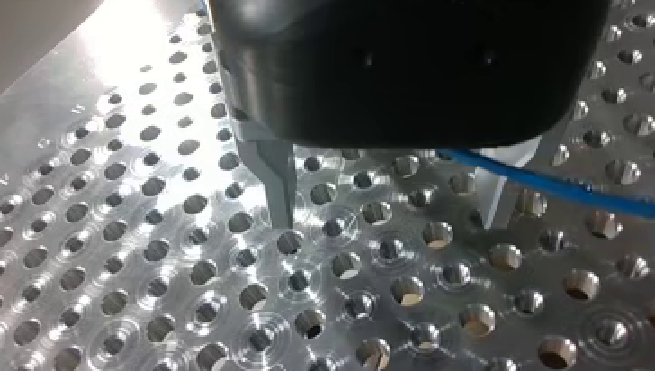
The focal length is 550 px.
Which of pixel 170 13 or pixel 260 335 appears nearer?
pixel 260 335

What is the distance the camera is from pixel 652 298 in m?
0.13

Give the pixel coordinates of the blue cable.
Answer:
(589, 197)

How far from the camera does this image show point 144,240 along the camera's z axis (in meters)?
0.18

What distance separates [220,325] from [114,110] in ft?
0.38

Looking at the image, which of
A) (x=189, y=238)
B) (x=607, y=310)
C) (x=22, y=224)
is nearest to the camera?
(x=607, y=310)

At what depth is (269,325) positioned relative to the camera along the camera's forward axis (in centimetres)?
15.4

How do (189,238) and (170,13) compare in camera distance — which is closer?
(189,238)

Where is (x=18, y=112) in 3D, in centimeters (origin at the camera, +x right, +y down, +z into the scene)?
(-13.4, -3.2, 24.4)

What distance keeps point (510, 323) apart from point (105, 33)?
0.748 feet

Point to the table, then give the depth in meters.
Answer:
(94, 235), 0.189 meters

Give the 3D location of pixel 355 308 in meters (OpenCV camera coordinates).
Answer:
(0.008, 0.035, 0.152)

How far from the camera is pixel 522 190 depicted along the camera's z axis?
0.529 feet

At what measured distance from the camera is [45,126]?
233mm

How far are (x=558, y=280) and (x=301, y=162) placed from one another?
0.09 meters

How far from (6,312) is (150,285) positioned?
0.05 metres

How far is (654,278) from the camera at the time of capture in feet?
0.45

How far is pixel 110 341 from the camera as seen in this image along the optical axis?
163 millimetres

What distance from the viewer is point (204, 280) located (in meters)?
0.17
